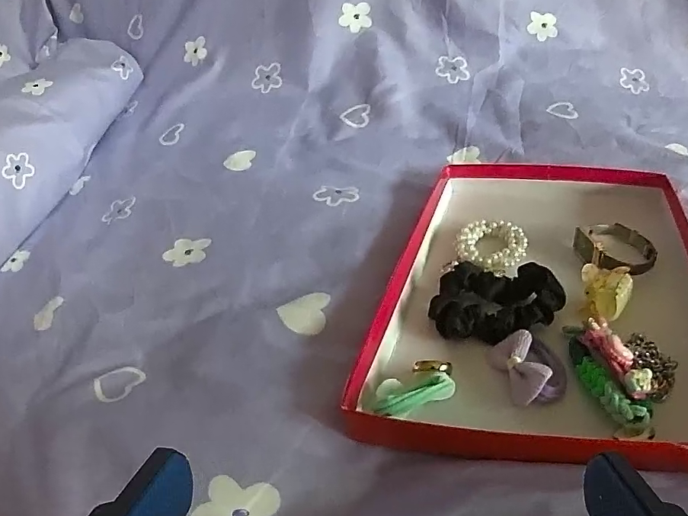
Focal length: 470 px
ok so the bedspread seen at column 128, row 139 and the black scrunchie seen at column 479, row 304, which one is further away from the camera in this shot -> the bedspread
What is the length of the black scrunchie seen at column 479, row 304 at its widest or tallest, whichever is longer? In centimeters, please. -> 8.6 cm
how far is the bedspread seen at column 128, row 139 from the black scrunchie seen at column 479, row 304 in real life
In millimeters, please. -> 532 mm
